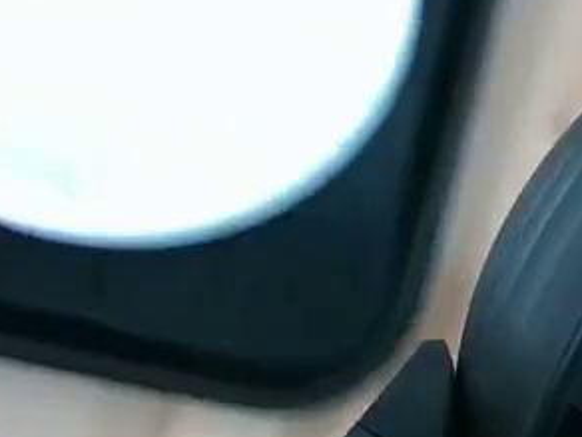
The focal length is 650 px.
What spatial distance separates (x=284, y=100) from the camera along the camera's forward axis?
12.59 inches

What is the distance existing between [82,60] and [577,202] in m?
0.278

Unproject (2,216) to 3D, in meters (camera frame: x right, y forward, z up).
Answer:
(-0.121, 0.300, 0.000)

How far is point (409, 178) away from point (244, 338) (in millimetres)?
115

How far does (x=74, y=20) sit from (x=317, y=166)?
12.6 centimetres

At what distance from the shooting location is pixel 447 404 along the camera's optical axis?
79 millimetres

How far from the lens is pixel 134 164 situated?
31.4cm

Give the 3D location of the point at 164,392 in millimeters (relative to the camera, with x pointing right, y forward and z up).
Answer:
(-56, 300, -79)

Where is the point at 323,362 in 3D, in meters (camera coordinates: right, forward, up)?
(0.017, 0.319, -0.071)

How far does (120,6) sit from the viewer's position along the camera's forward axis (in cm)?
31.7

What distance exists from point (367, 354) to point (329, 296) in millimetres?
35

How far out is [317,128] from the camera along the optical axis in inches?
12.52

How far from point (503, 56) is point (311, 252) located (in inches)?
5.83

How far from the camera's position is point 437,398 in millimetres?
80

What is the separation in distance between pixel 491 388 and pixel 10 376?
0.277 metres

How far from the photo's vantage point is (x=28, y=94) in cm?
31.2

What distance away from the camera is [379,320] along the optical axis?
1.047 feet

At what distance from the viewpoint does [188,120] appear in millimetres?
317
